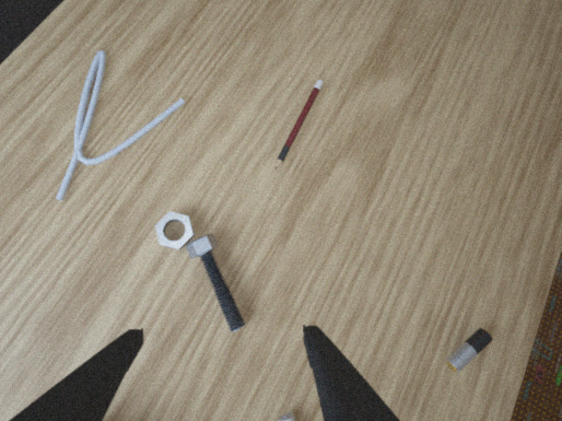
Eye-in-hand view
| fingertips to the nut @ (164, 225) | 19.6 cm |
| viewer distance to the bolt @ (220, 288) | 32.9 cm |
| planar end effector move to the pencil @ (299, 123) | 6.3 cm right / 11.1 cm up |
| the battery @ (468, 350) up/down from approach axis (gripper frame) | 11.2 cm down |
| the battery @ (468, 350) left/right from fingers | 22.0 cm right |
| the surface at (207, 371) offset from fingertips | 3.0 cm left / 12.1 cm down / 15.9 cm forward |
